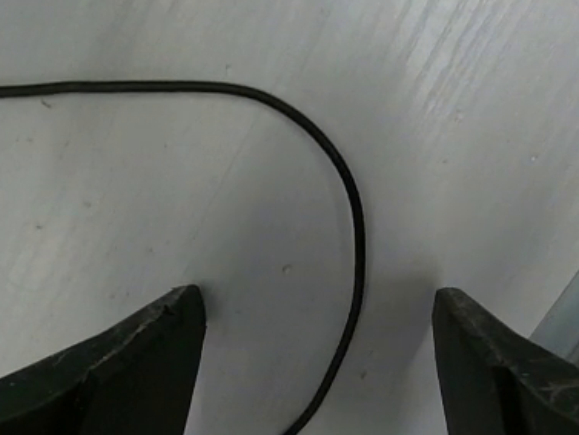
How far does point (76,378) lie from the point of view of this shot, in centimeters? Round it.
I'd say 9 cm.
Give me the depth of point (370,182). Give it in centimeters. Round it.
It's roughly 14 cm from the lens.
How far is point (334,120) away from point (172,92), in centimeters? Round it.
Roughly 4 cm.
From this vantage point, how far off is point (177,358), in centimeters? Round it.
13 cm or so.
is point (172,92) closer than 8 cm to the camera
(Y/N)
N.
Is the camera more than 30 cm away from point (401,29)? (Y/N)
N.
